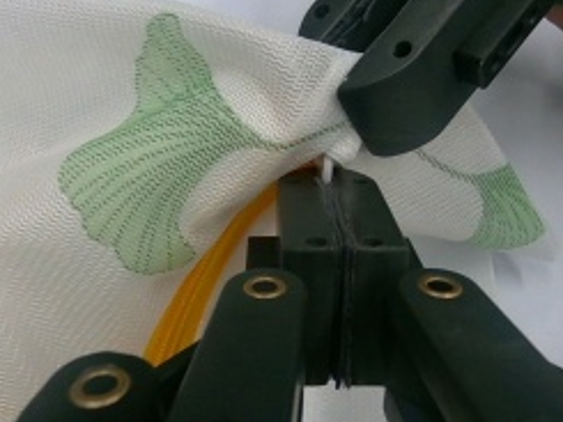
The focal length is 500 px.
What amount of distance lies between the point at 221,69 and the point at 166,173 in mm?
21

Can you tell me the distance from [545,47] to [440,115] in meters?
0.156

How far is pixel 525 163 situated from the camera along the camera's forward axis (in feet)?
0.571

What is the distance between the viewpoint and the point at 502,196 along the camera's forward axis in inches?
4.90

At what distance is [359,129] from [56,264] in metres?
0.060

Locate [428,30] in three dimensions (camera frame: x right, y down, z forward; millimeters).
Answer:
(24, -29, 81)

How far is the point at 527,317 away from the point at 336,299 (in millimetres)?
96

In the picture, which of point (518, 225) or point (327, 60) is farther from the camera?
point (518, 225)

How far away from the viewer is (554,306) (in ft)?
0.476

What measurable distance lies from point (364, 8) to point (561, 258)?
0.365 feet

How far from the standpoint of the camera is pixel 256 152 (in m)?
0.088

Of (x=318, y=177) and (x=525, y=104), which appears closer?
(x=318, y=177)

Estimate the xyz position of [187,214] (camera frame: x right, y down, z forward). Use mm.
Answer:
(-17, 1, 92)

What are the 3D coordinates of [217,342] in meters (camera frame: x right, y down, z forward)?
(-0.007, 0.015, 0.055)

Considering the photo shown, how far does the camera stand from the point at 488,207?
0.408 feet

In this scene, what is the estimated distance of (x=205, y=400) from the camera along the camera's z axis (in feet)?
0.154

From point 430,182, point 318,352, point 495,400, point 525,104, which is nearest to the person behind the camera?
point 495,400

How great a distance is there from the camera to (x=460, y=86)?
9.1 centimetres

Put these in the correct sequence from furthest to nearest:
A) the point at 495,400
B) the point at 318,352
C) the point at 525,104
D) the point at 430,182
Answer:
the point at 525,104 → the point at 430,182 → the point at 318,352 → the point at 495,400

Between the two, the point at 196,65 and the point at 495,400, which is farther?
the point at 196,65

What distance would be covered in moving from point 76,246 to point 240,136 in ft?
0.118

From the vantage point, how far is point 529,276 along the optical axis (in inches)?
5.89

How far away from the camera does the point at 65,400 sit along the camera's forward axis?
0.050 meters
